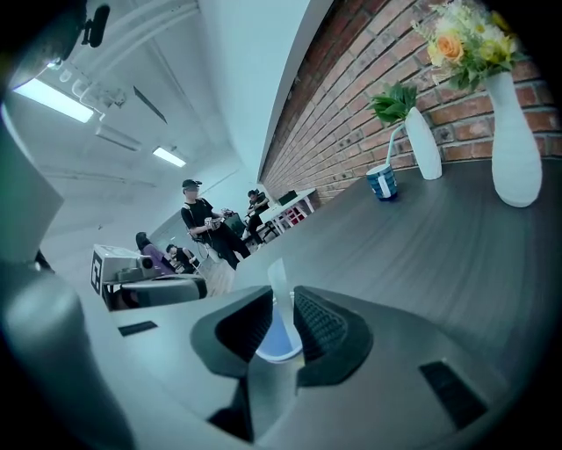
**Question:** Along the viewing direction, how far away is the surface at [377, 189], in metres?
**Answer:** 0.326 m.

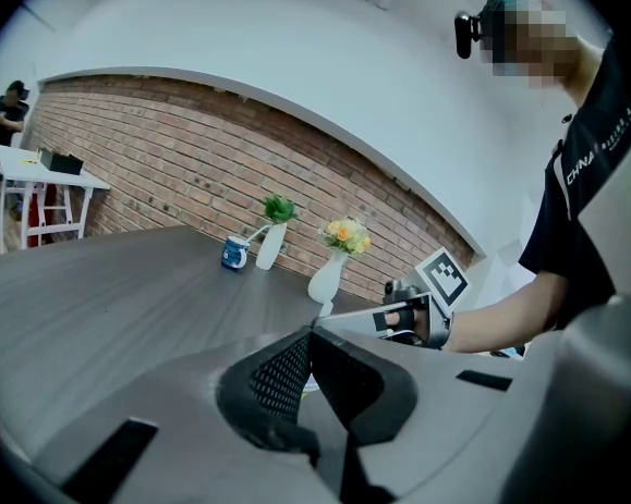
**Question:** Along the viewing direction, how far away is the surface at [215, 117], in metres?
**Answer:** 0.589 m.

